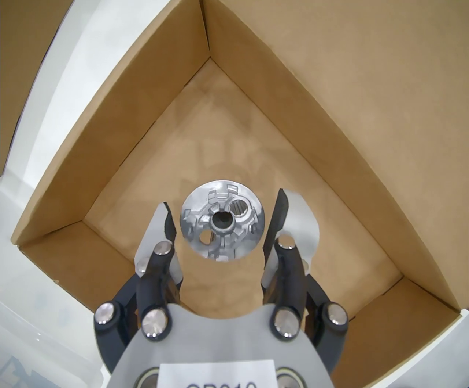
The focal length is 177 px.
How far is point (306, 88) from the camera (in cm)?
8.9
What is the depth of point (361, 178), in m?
0.114
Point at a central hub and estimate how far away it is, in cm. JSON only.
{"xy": [222, 224], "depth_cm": 11.3}
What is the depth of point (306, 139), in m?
0.132
